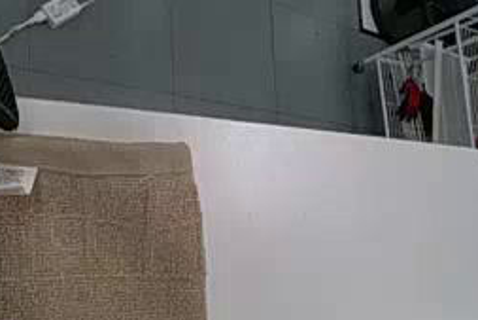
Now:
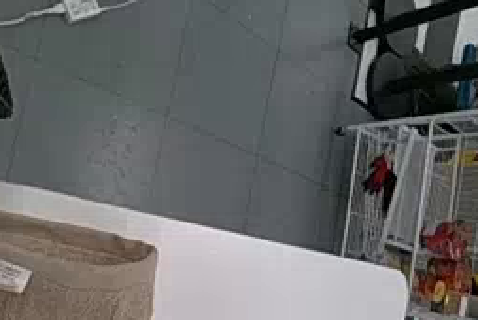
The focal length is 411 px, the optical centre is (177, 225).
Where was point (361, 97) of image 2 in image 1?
[371, 27]
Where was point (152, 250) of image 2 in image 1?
[182, 144]
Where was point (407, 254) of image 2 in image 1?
hidden
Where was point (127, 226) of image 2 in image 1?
[144, 130]
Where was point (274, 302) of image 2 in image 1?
[343, 201]
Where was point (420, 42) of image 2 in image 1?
out of view
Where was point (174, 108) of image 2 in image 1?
[180, 86]
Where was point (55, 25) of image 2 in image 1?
[40, 33]
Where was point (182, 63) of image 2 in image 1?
[175, 38]
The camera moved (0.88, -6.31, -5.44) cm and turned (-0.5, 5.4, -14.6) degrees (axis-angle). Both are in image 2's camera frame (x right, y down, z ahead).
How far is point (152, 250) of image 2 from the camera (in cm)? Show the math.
Match in image 1: (182, 144)
Lens distortion: small
Without the rotation = (182, 144) rotated by (0.5, -5.4, 14.6) degrees = (164, 139)
Shift in y = 139 - 250 = -111 px
Pixels from centre = 139 - 225 = -86 px
Depth = (focal length * move down - pixels from centre * move ahead) / shift = (411 * (-6.31) - (-86) * (-5.44)) / (-111) = (-2593.41 - 467.84) / (-111) = -3061.25 / (-111) = 27.6 cm
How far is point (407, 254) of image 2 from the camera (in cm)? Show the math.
Match in image 1: hidden, so can't triangulate
Depth by eye: about 179.2 cm
